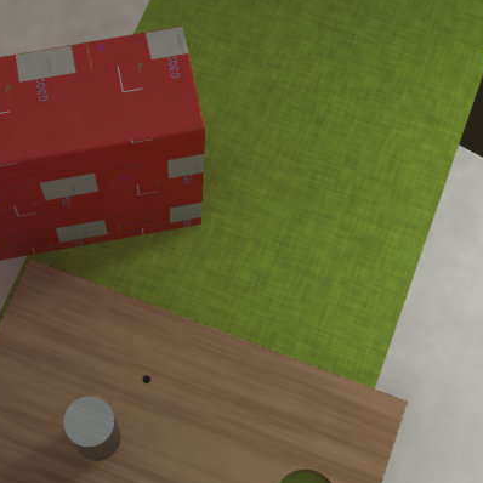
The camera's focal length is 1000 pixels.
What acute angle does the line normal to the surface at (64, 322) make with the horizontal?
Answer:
90 deg
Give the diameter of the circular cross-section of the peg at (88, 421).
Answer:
2.3 centimeters
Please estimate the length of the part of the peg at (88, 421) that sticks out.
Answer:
4.9 centimeters
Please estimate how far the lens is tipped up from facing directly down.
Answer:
20 deg
